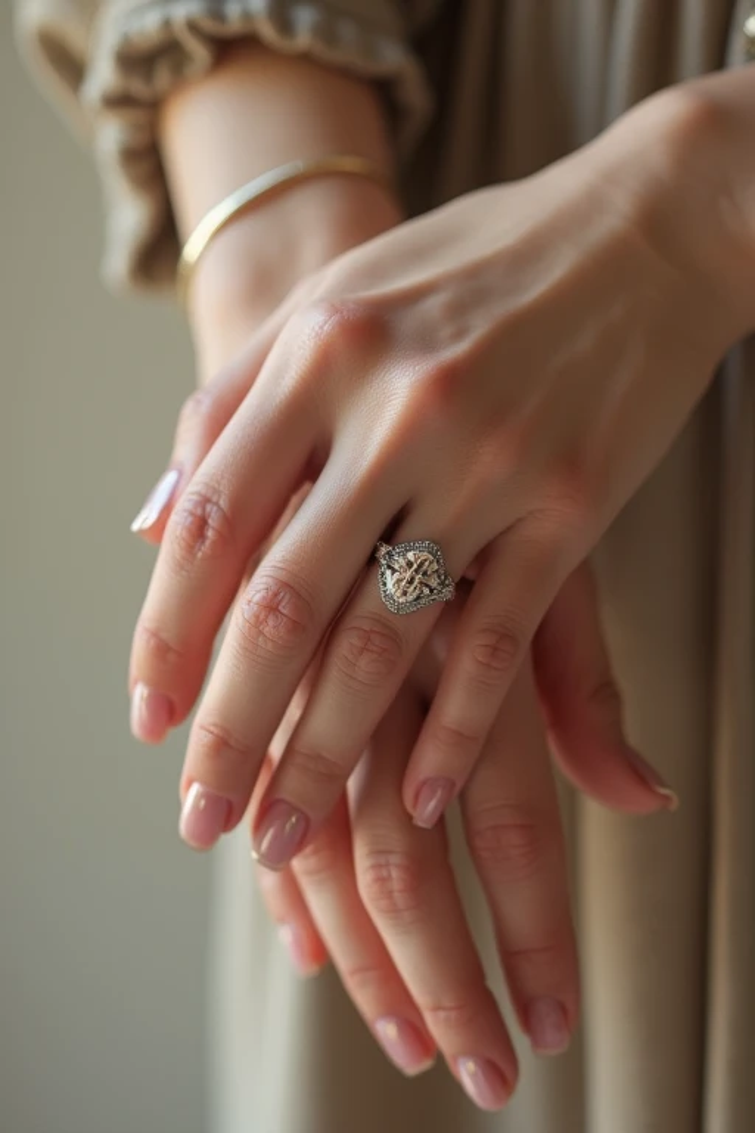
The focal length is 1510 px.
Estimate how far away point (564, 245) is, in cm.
31.8
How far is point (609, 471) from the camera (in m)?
0.316
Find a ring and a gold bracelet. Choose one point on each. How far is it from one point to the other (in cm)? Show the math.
Ring: pixel (413, 576), depth ≈ 30.1 cm
Gold bracelet: pixel (257, 195), depth ≈ 36.4 cm
Gap in the image plane ≈ 9.9 cm
Depth gap = 36.4 - 30.1 = 6.3 cm
Total distance = √(gap in the image plane² + depth gap²) = √(9.9² + 6.3²) = 11.7 cm
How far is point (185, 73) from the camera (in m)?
0.373
